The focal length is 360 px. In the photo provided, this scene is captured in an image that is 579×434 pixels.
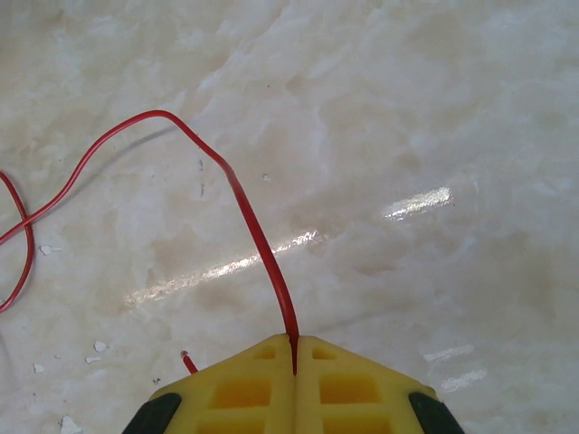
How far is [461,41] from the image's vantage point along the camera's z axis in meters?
0.195

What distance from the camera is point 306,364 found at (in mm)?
74

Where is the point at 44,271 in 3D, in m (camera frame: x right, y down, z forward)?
(-0.161, 0.033, 0.232)

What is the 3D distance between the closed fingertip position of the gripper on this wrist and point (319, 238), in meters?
0.116

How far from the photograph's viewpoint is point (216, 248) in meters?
0.214

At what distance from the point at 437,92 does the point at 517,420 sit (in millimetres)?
183

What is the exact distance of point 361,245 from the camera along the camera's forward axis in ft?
0.662

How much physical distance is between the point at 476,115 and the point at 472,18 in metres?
0.054

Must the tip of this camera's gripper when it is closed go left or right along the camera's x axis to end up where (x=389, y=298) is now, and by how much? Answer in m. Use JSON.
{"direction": "right", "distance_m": 0.055}

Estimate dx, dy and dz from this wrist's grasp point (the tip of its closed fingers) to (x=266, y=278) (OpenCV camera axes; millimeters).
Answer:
(-14, -1, 116)

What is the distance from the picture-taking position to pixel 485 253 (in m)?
0.192

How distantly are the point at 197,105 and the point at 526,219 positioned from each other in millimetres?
199

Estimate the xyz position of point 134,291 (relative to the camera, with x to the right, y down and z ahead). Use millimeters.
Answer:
(-97, 44, 222)

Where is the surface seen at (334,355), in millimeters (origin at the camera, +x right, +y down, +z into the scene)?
(10, 30, 78)

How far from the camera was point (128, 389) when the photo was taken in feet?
0.726

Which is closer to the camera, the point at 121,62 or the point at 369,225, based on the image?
the point at 369,225

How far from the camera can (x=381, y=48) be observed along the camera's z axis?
7.94 inches

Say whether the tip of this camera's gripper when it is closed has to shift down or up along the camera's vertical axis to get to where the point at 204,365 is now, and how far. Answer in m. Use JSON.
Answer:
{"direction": "down", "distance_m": 0.052}

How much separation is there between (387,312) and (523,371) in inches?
3.01

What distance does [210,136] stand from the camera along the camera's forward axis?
0.709 ft

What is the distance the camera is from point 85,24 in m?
0.230

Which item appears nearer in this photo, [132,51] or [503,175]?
[503,175]

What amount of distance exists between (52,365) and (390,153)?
252 millimetres

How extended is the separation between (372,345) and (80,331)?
0.183m
